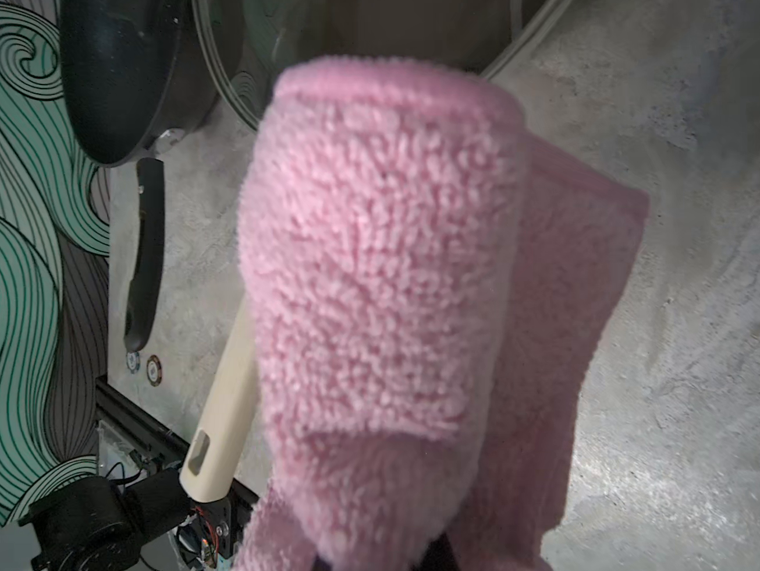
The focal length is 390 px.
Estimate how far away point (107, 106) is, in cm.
47.6
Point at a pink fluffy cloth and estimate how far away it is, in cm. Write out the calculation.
Position in the image: (439, 246)
Edges: (428, 545), (449, 71)
Span in the image = sqrt((449 - 428)**2 + (545 - 71)**2) = 474 px
Real span ~ 6.8 cm
Distance from the camera = focal length * real span / span in the image = 390 * 6.8 / 474 = 5.6 cm
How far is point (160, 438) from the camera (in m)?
0.529
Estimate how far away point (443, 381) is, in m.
0.061
